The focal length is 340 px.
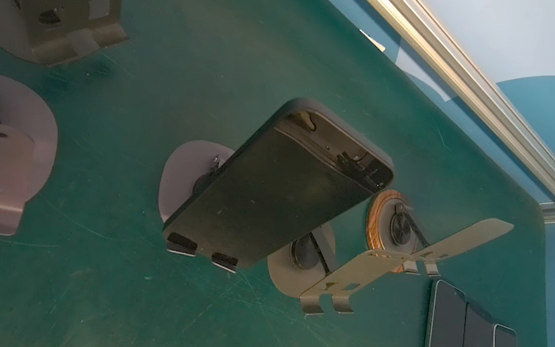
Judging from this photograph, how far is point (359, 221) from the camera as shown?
1.247 ft

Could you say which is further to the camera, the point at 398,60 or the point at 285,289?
the point at 398,60

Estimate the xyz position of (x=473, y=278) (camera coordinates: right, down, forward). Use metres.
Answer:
(0.298, 0.148, 0.497)

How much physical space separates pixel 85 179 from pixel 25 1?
0.344 feet

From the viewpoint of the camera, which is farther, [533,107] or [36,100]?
[533,107]

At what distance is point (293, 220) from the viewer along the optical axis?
0.658ft

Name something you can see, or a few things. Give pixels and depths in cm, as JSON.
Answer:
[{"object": "phone", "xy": [275, 184], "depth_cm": 17.6}]

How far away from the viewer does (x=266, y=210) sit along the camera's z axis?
19.4 cm

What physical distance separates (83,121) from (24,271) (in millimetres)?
97

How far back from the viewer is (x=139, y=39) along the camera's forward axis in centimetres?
27.6

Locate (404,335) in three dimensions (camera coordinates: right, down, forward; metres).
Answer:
(0.151, 0.179, 0.392)

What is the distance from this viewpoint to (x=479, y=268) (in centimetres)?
51.0

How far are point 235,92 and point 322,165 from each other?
0.587 feet

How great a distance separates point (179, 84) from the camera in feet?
0.94

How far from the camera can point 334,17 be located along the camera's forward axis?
0.42 m

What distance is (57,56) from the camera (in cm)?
21.7

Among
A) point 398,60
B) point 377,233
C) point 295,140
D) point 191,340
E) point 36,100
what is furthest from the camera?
point 398,60

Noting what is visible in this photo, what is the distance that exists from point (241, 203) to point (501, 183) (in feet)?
1.97
